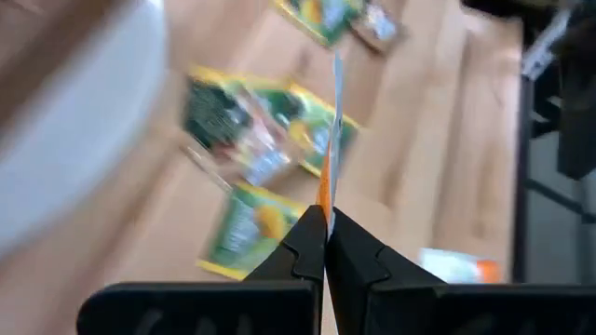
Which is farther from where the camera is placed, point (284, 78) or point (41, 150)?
point (284, 78)

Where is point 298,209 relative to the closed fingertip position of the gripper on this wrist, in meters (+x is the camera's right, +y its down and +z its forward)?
(-0.011, 0.011, 0.121)

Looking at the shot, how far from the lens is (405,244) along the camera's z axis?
260 mm

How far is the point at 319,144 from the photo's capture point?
0.253m

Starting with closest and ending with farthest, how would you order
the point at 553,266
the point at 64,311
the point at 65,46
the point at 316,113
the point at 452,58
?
the point at 64,311
the point at 65,46
the point at 316,113
the point at 553,266
the point at 452,58

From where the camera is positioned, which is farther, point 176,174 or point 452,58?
point 452,58

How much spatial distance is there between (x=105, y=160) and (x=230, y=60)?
12.5cm

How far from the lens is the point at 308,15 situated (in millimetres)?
296

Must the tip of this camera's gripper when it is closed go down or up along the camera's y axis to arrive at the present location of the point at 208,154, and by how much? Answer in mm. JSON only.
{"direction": "up", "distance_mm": 31}

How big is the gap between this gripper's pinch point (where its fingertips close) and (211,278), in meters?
0.127

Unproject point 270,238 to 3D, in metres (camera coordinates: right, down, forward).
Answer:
(-0.021, 0.049, 0.217)

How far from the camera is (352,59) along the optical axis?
304 mm

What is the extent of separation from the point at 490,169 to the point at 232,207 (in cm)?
27.8

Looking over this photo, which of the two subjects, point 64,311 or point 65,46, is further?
point 65,46

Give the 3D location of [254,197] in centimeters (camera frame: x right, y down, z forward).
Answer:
(-3.3, 2.0, 22.1)

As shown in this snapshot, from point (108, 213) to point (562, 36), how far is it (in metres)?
0.287

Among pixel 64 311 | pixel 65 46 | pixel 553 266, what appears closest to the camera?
pixel 64 311

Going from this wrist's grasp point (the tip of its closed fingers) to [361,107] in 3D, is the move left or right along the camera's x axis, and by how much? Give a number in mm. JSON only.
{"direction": "right", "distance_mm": 49}

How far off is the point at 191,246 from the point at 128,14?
7.37 inches

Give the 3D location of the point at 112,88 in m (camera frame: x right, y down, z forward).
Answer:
(-0.135, -0.058, 0.214)

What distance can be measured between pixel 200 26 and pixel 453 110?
10.72 inches

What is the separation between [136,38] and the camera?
9.10 inches

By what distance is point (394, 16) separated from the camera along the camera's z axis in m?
0.345

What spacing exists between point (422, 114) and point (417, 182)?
7.7 cm

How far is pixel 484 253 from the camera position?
287 mm

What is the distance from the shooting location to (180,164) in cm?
21.6

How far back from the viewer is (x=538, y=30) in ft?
1.394
